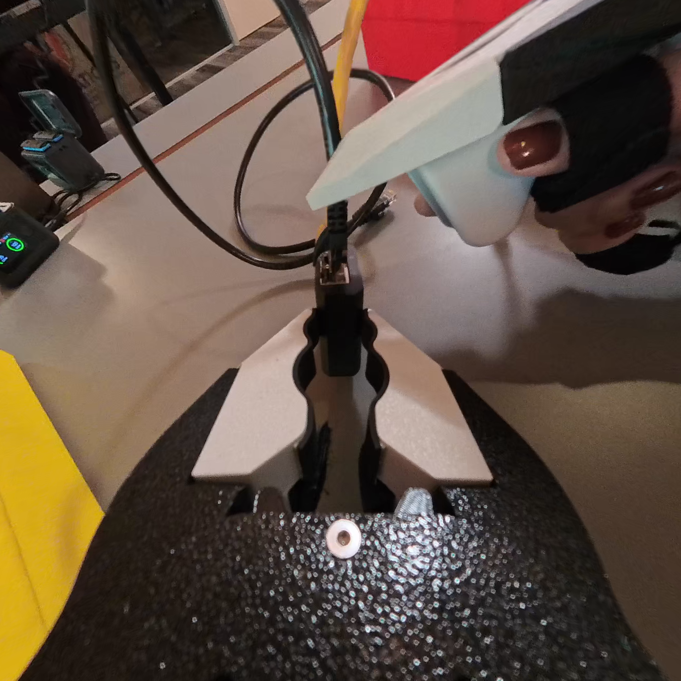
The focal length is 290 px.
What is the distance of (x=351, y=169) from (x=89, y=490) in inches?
8.65

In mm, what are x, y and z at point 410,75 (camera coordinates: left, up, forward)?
(-78, 295, 317)

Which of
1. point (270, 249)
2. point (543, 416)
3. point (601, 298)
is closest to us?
point (543, 416)

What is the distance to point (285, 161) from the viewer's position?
0.306 metres

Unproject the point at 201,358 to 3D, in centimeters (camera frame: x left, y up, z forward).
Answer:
(9.8, -1.2, 20.1)

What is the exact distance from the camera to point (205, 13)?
9.252 feet

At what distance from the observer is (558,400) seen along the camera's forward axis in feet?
0.451

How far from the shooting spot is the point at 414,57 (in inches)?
11.82

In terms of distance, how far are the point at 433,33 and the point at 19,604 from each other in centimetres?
45.5

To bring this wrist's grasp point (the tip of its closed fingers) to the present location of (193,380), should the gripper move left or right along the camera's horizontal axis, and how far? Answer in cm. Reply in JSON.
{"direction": "left", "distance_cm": 10.0}

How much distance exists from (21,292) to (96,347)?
0.163 meters

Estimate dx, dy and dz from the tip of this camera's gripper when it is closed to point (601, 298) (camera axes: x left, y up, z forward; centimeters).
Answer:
(-14.3, 0.6, 0.6)

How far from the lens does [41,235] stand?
0.311m

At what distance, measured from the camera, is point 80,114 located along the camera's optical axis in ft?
3.953

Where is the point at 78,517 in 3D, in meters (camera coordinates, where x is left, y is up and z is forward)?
(0.130, -0.088, 0.142)

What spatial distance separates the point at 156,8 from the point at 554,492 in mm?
4343

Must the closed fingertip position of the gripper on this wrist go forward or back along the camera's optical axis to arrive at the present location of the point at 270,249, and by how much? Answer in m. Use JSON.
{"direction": "forward", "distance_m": 0.080}

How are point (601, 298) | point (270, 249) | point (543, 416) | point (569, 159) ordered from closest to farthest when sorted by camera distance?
point (569, 159) < point (543, 416) < point (601, 298) < point (270, 249)

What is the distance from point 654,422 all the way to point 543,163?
12.4cm

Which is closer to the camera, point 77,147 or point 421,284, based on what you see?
point 421,284

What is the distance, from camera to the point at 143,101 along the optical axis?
111.27 inches

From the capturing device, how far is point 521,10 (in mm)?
99

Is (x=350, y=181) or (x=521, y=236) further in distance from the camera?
(x=521, y=236)

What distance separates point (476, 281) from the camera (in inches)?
7.10

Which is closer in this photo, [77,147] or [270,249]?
[270,249]

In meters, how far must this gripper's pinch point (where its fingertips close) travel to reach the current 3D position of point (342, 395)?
0.050

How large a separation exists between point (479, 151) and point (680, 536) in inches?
6.18
